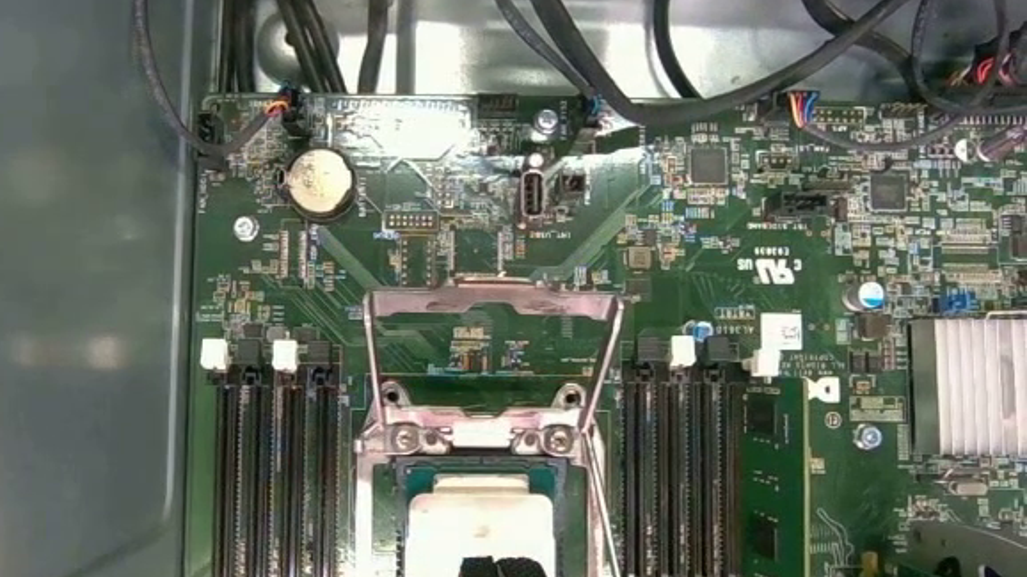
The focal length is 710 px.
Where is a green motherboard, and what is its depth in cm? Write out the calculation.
Pixel: (768, 260)
Endpoints: (190, 395), (911, 402)
Size in pixels = √((911 - 190)² + (402 - 395)²) = 721 px
Real size ≈ 22.5 cm
Distance = focal length · real size / size in pixels = 710 · 22.5 / 721 = 22.2 cm
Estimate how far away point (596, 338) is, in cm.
22.0
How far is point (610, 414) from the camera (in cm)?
21.8
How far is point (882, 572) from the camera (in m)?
0.201
